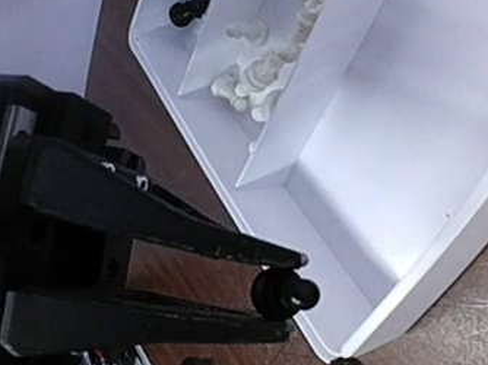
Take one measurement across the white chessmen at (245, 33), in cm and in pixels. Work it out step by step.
Actual span ≈ 2.4 cm
Endpoints: (227, 33), (268, 33)
Span in the image = 268 - 227 = 41 px
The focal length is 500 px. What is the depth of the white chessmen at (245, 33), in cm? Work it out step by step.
Depth = focal length * actual span / span in the image = 500 * 2.4 / 41 = 29.3 cm
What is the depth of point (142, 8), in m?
0.337
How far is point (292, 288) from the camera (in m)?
0.122
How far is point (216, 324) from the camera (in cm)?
12.0
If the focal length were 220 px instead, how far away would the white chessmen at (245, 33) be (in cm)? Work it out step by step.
Depth = focal length * actual span / span in the image = 220 * 2.4 / 41 = 12.9 cm
